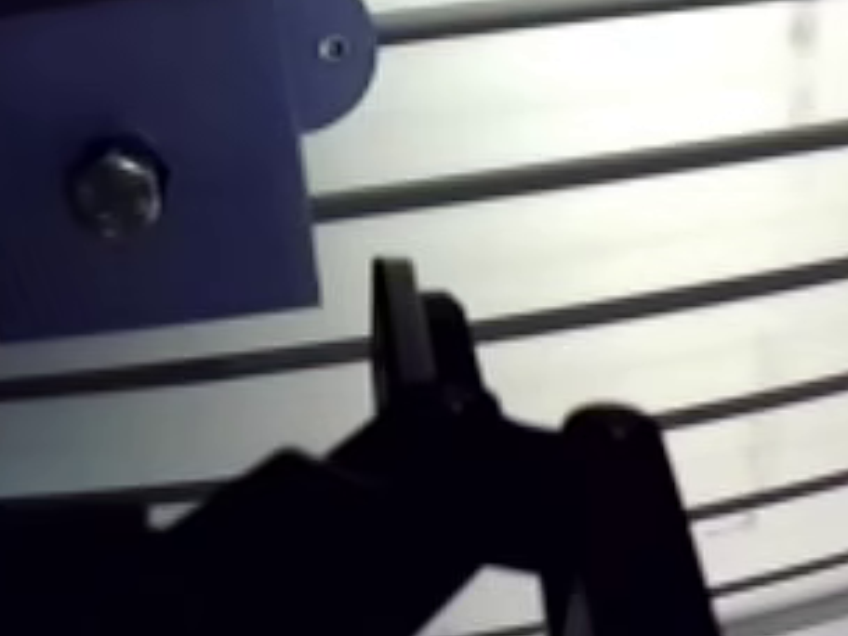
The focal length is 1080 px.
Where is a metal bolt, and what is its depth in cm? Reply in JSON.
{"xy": [118, 179], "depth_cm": 20.9}
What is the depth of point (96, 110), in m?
0.210
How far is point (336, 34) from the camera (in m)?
0.268
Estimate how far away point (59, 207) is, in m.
0.219
